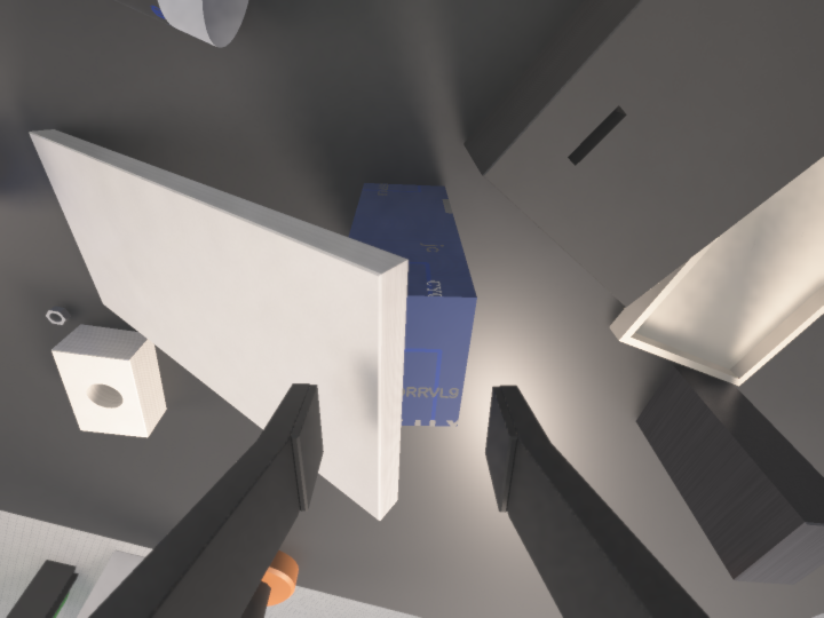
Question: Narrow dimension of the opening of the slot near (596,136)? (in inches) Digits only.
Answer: 0.2

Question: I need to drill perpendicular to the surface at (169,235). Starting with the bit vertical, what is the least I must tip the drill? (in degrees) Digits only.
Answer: 37

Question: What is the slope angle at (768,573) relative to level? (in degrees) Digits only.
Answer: 0

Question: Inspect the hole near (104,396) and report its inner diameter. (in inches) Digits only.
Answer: 0.8

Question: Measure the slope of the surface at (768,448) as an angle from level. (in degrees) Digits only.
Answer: 90

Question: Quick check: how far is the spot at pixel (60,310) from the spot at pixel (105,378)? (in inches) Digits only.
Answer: 1.9

